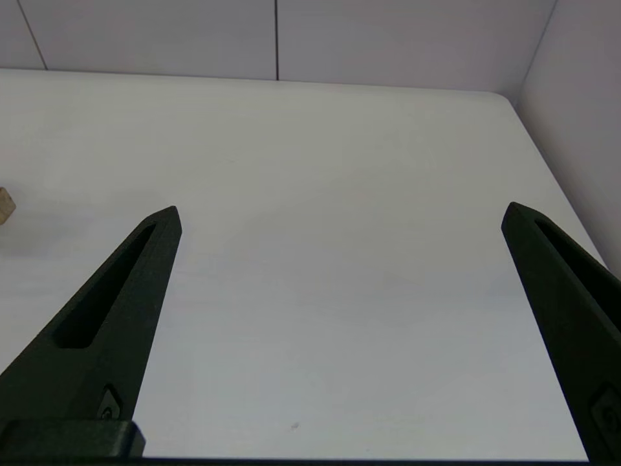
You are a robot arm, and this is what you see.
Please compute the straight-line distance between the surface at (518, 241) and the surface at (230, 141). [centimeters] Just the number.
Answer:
50.3
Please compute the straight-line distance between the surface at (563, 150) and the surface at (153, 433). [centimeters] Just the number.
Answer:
59.5
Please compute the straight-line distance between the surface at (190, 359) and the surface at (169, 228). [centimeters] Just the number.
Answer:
24.7
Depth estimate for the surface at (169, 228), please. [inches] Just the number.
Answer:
4.4
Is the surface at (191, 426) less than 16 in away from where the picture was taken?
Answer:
yes
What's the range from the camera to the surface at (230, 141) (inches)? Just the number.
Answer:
22.5
